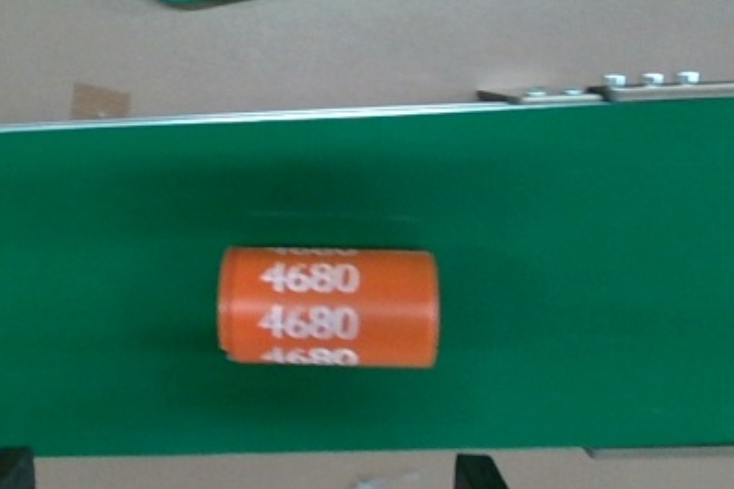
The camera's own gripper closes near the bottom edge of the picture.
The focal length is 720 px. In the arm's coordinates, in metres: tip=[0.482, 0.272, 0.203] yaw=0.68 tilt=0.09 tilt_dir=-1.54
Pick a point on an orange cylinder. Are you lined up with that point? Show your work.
Orange cylinder: at (327, 307)
Where the gripper would land: (282, 319)
Error right in the picture: about 0.016 m
Error up in the picture: about 0.004 m
Picture right, in the arm's axes = (cos(yaw), sin(yaw)) = (cos(0.68), sin(0.68)) = (0.778, 0.629)
Picture up, in the arm's axes = (-sin(yaw), cos(yaw)) = (-0.629, 0.778)
Move = error right * picture right + error up * picture up = 0.016 * (0.778, 0.629) + 0.004 * (-0.629, 0.778) = (0.010, 0.013) m
Target = tip + move = (0.482, 0.272) + (0.010, 0.013) = (0.492, 0.285) m
Distance to move = sqrt(0.010^2 + 0.013^2) = 0.016 m
Lined up (within 0.02 m)? 0.016 < 0.02, so yes
